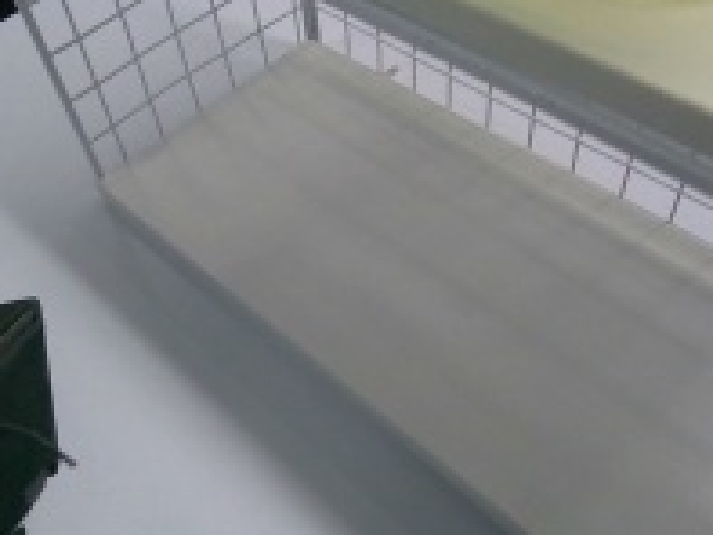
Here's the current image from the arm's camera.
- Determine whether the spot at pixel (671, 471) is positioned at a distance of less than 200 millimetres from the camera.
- no
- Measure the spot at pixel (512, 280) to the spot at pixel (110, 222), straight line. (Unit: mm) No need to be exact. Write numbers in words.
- two hundred three millimetres
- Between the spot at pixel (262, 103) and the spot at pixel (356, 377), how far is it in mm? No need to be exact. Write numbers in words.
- one hundred seventy-nine millimetres
